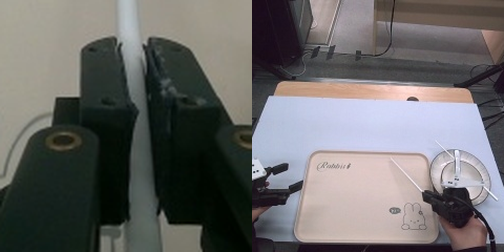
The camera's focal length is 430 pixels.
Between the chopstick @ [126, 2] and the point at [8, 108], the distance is 6cm.
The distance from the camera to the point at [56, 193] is 6cm.
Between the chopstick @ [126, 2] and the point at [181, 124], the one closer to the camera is the point at [181, 124].
